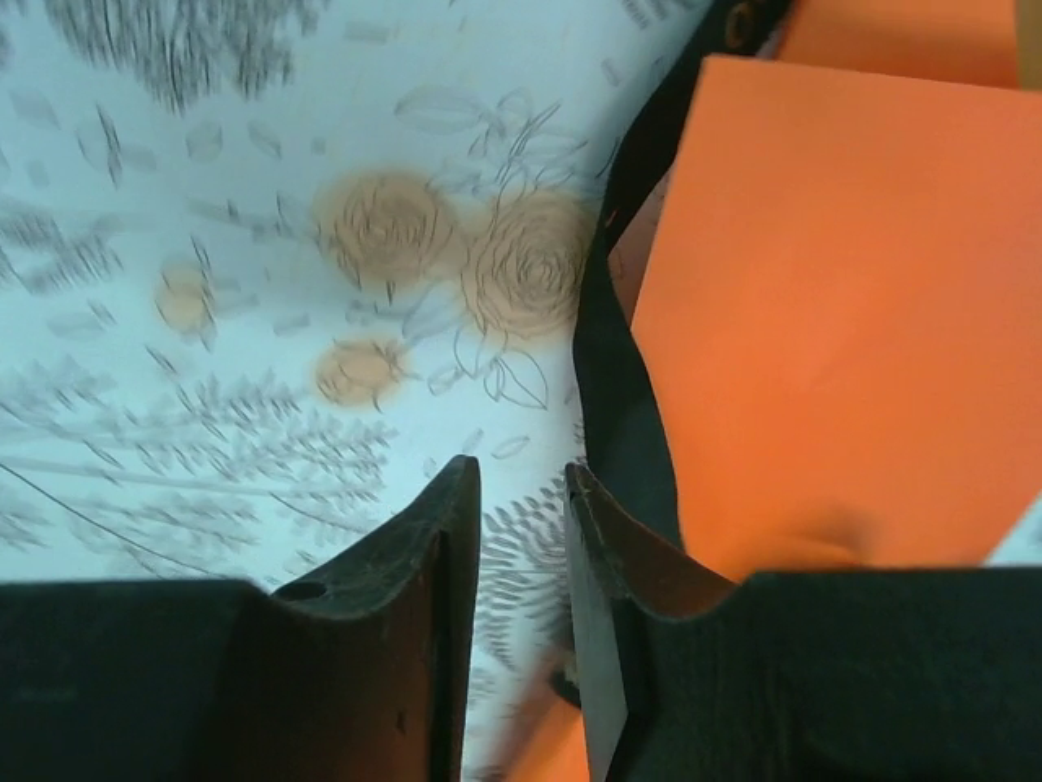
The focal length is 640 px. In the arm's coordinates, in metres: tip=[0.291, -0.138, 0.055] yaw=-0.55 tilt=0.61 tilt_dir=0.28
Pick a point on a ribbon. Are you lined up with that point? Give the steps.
Ribbon: pixel (627, 383)
Going straight down, the gripper lands at: (455, 397)
Error right in the picture ≈ 0.047 m
Error up in the picture ≈ 0.004 m
Picture right, in the arm's axes = (cos(yaw), sin(yaw)) = (cos(-0.55), sin(-0.55)) = (0.853, -0.523)
Picture up, in the arm's axes = (-sin(yaw), cos(yaw)) = (0.523, 0.853)
Move = error right × picture right + error up × picture up = 0.047 × (0.853, -0.523) + 0.004 × (0.523, 0.853) = (0.042, -0.021) m
New position = tip + move = (0.291, -0.138) + (0.042, -0.021) = (0.333, -0.159) m
Length of the move = √(0.042² + (-0.021)²) = 0.047 m
Lined up (within 0.02 m)? 0.047 ≥ 0.02, so no
